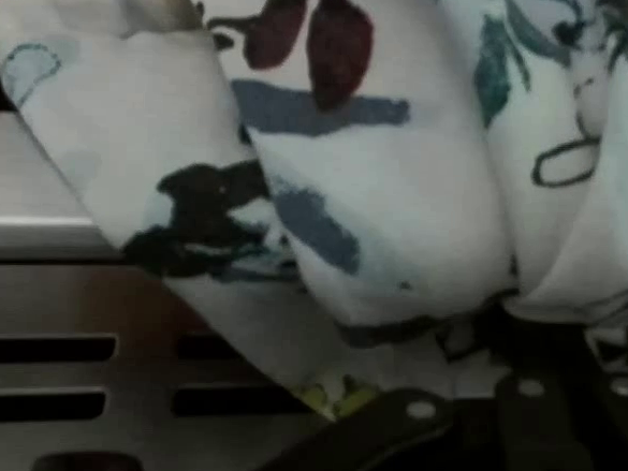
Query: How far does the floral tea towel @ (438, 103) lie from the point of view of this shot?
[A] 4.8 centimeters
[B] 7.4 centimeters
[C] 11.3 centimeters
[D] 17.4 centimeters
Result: [C] 11.3 centimeters
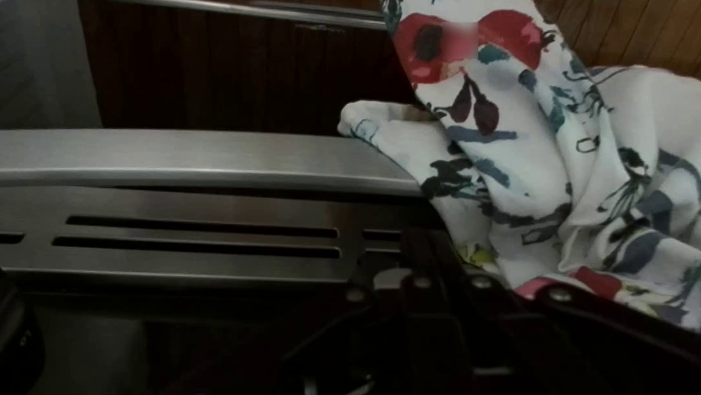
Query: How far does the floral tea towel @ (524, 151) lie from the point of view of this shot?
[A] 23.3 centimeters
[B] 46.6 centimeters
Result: [A] 23.3 centimeters
